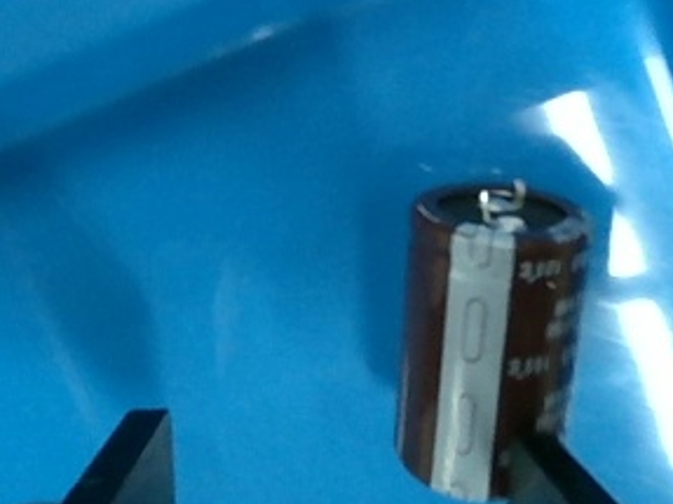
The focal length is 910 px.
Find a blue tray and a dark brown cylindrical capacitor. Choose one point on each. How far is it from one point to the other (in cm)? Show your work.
Blue tray: pixel (109, 181), depth ≈ 16.0 cm
Dark brown cylindrical capacitor: pixel (495, 252), depth ≈ 13.7 cm
Offset in the image plane ≈ 6.6 cm
Depth offset = 16.0 - 13.7 = 2.3 cm
Straight-line distance = √(offset in the image plane² + depth offset²) = √(6.6² + 2.3²) = 7.0 cm
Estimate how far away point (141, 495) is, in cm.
13.9
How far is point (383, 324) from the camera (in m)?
0.17
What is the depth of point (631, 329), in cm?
17.0
